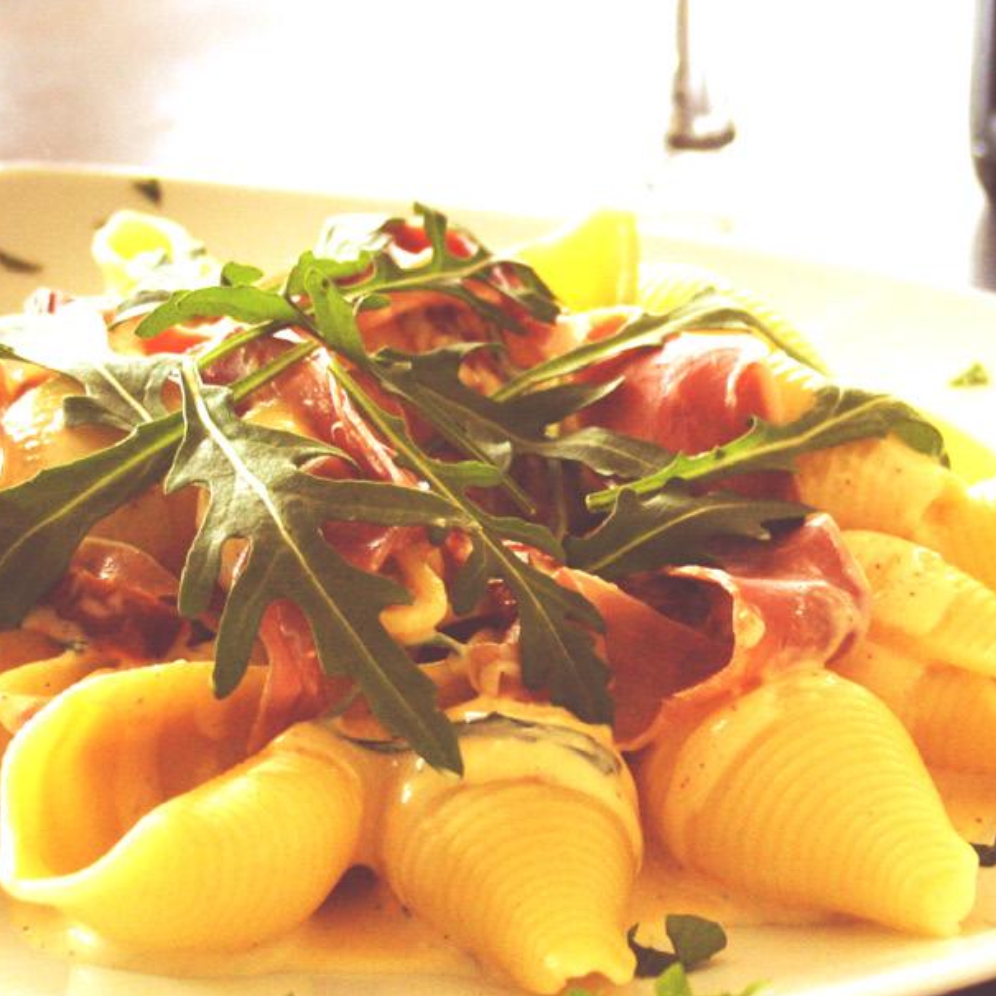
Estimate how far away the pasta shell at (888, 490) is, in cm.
67.4
